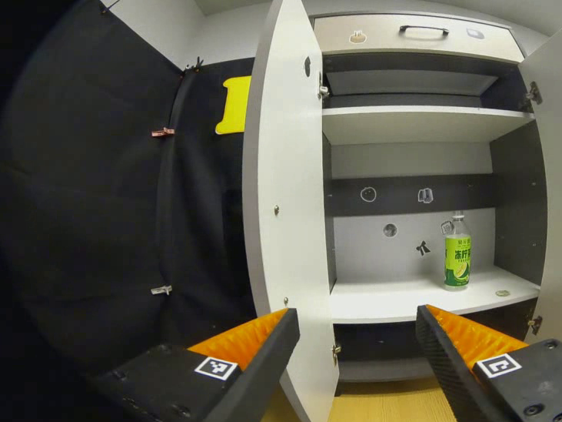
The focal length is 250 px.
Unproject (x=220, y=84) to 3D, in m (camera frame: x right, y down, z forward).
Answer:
(-0.328, -0.639, 0.987)

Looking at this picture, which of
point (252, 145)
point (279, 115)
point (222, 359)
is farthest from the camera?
point (279, 115)

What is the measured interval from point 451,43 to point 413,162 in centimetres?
40.4

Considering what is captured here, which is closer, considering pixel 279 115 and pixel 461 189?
pixel 279 115

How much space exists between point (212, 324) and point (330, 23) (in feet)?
4.096

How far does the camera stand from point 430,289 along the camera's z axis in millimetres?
494

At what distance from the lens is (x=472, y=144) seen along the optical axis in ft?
1.810

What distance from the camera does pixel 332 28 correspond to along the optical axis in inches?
16.08

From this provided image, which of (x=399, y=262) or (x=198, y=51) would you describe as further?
(x=198, y=51)

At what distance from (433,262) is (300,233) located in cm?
55.4

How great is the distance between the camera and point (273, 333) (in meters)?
0.119

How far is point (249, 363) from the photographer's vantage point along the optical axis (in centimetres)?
9.0

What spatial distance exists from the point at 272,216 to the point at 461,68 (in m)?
0.593

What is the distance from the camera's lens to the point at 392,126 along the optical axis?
0.490 metres

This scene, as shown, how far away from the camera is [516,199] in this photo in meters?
0.411

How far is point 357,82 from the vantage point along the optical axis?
0.559 m

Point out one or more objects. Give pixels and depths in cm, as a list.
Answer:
- open cabinet (422, 122): 43.9 cm
- bottle (457, 256): 44.1 cm

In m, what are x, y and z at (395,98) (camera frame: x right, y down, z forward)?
(0.329, -0.392, 0.616)
